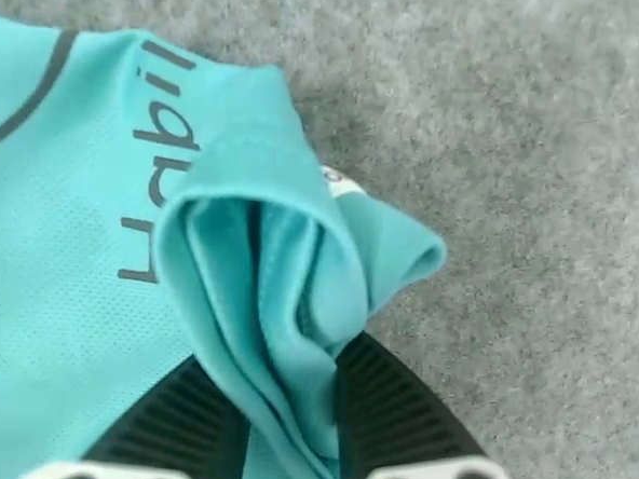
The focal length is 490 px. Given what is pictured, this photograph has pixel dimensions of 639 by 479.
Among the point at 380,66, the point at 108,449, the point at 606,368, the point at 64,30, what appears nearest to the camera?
the point at 108,449

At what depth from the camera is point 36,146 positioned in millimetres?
119

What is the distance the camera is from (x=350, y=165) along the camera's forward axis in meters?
0.151

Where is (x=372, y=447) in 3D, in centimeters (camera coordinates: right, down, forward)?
(0.9, 3.6, 8.5)

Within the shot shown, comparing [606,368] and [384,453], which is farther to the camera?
[606,368]

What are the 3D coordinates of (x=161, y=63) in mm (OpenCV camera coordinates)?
(-39, -44, 121)

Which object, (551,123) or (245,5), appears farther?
(551,123)

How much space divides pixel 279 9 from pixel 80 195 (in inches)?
2.87

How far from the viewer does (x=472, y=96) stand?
0.156m

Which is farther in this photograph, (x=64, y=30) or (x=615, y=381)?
(x=615, y=381)

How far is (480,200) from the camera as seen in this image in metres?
0.167

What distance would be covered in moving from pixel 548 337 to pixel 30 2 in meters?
0.202

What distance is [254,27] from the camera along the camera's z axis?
134 mm

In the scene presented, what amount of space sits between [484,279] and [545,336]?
1.59 inches

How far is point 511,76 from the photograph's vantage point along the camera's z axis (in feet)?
0.517

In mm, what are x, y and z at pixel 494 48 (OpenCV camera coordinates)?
(55, -61, 154)

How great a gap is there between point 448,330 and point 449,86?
0.281 feet

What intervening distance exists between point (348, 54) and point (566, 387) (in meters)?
0.161

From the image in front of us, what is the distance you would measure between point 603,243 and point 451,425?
13.5 centimetres

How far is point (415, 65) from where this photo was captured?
0.148m

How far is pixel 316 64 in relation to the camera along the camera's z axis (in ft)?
0.461

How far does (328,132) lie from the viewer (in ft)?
0.482

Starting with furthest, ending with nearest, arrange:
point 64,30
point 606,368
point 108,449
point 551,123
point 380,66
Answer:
point 606,368 > point 551,123 > point 380,66 > point 64,30 > point 108,449
